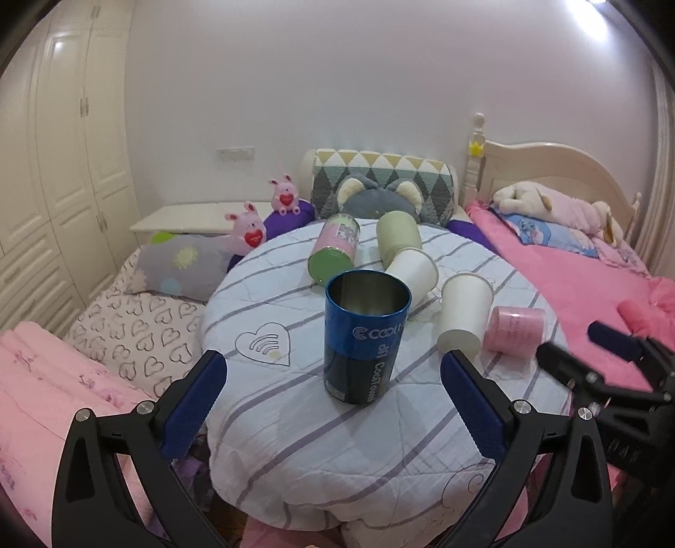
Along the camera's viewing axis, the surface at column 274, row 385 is 24 cm out.
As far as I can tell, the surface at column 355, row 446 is 19 cm from the camera.
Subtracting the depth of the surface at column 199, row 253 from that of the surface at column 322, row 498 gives -86 cm.
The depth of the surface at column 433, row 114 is 104 cm.
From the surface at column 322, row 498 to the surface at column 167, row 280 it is 111 cm.
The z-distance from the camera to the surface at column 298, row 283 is 38 cm.
